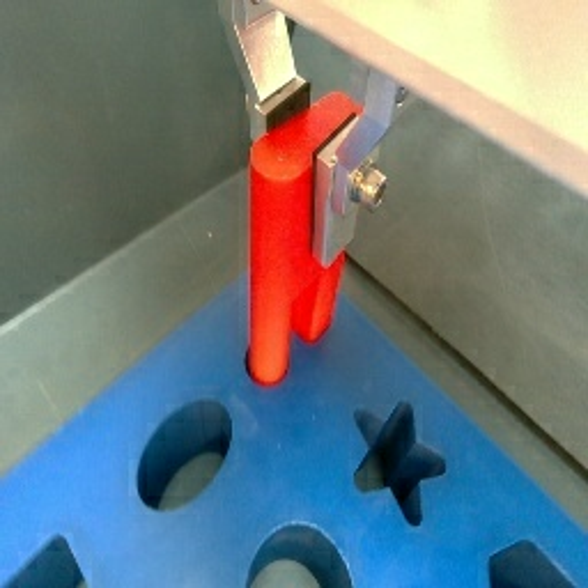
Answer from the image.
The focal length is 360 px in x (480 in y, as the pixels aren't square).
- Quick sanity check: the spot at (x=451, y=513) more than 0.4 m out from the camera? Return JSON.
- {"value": false}
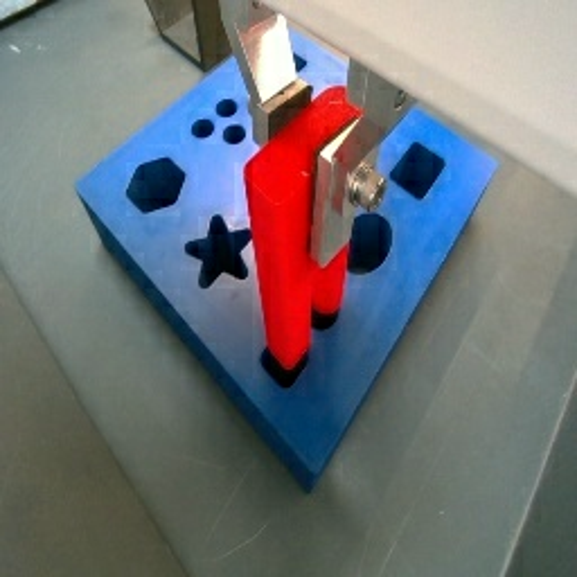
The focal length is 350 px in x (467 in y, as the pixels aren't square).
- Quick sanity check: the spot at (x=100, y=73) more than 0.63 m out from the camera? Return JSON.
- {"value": false}
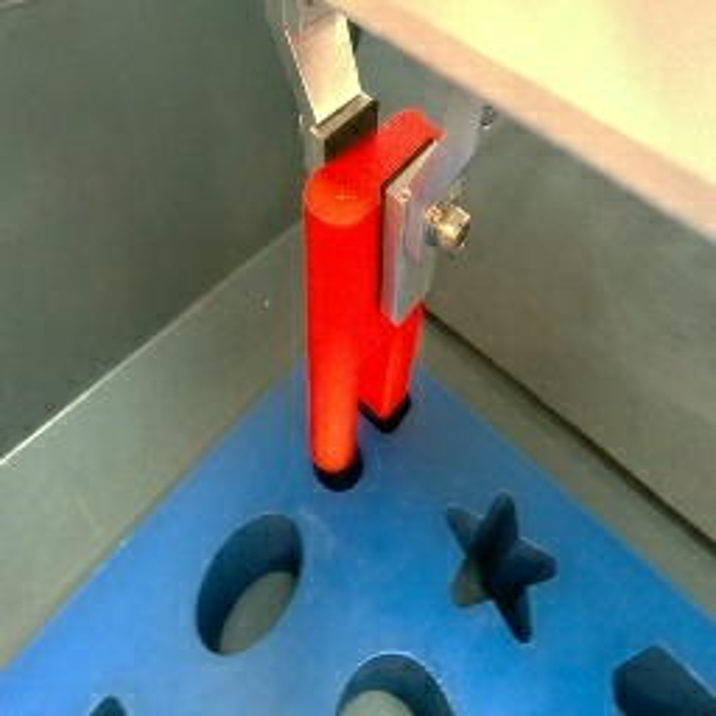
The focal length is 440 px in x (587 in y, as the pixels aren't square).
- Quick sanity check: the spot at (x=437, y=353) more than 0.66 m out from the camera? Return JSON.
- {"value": false}
